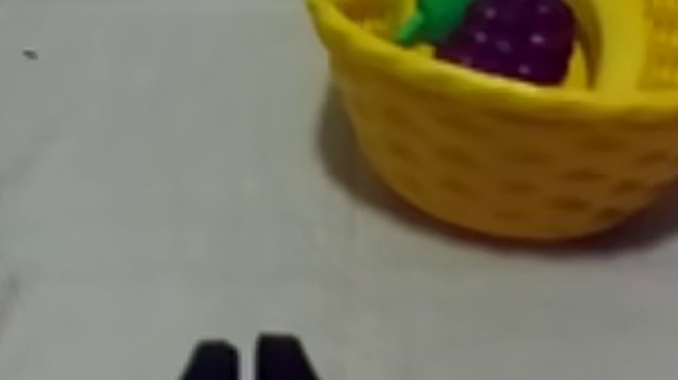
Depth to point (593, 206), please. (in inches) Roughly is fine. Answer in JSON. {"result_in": 13}
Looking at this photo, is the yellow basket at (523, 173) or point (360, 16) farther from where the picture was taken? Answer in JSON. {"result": "point (360, 16)"}
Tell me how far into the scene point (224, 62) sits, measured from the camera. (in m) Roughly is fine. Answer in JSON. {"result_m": 0.44}
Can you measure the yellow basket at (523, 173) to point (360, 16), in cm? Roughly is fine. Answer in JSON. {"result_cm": 11}
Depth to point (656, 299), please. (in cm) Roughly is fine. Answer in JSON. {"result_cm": 35}
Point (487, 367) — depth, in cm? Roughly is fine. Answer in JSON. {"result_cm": 34}
